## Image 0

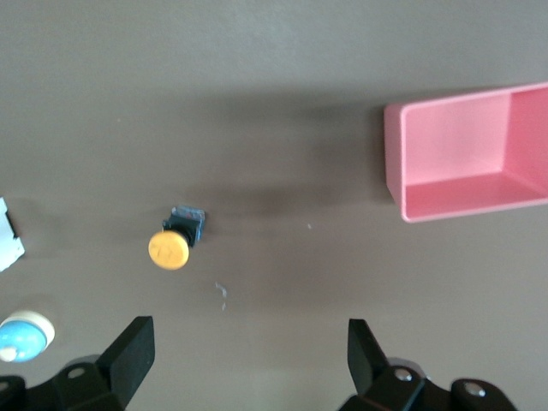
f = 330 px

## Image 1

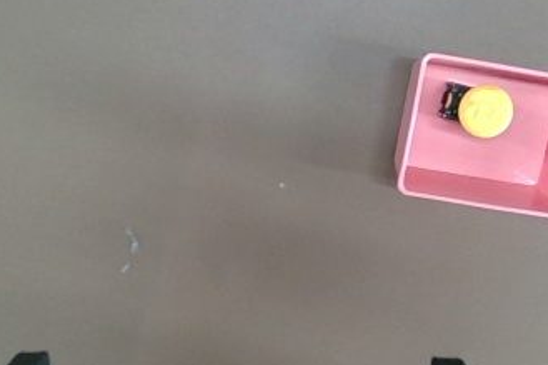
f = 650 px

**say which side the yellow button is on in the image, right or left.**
right

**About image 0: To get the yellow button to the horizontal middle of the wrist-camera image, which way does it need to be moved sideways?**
right

